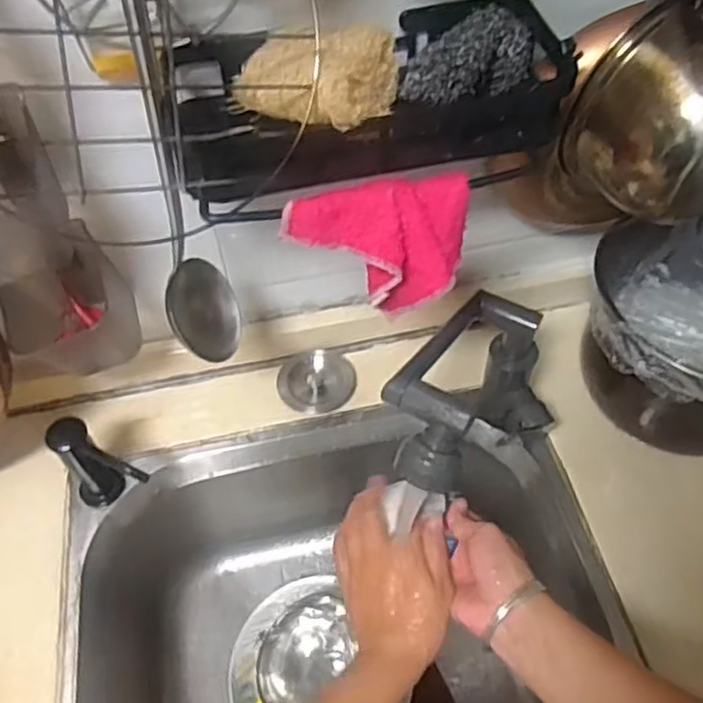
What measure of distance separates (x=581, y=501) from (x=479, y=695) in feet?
0.845

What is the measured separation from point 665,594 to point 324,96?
530mm

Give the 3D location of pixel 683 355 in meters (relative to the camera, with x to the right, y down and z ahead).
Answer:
(0.285, 0.004, 0.591)

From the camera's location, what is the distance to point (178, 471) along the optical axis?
739 mm

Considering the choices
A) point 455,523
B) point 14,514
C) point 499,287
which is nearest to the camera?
point 455,523

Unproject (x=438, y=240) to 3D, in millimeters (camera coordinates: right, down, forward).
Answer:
(59, -75, 464)

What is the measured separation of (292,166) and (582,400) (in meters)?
0.437

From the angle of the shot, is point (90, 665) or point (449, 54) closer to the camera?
point (449, 54)

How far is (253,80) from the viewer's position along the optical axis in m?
0.492

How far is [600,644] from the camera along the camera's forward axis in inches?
17.56

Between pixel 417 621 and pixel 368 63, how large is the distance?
1.294 ft

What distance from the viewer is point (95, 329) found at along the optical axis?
0.645 meters

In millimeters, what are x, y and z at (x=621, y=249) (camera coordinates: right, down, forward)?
(266, -100, 677)

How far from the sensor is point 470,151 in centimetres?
51.6

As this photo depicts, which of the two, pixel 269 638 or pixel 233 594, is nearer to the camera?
pixel 269 638

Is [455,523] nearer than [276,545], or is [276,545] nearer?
[455,523]

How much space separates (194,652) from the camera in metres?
0.810

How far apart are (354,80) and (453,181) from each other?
0.303 ft

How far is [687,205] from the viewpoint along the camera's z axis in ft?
1.656

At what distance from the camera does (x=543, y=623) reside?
1.551 ft

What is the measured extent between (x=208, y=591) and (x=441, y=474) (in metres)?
0.466

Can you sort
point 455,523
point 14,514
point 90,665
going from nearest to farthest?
point 455,523 < point 90,665 < point 14,514

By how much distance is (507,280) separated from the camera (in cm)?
82.7
